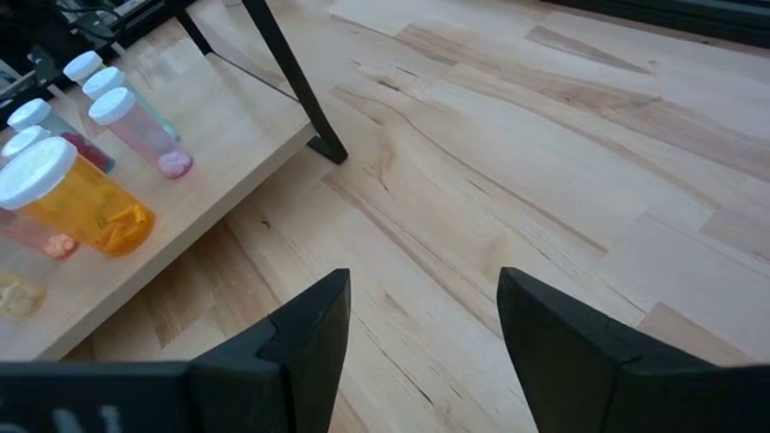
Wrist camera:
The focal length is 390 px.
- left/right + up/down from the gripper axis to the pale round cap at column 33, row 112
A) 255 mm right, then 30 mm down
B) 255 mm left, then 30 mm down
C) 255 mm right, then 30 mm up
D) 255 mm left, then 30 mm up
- D
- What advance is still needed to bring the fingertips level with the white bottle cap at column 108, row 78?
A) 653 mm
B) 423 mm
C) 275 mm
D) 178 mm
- D
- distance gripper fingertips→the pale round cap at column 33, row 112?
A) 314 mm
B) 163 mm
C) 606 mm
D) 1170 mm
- A
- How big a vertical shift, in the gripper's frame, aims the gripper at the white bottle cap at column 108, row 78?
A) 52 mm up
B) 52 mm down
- A
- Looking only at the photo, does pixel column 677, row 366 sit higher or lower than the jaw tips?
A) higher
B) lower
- B
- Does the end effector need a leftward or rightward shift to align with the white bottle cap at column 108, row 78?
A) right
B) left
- B
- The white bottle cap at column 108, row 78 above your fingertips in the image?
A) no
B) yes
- B
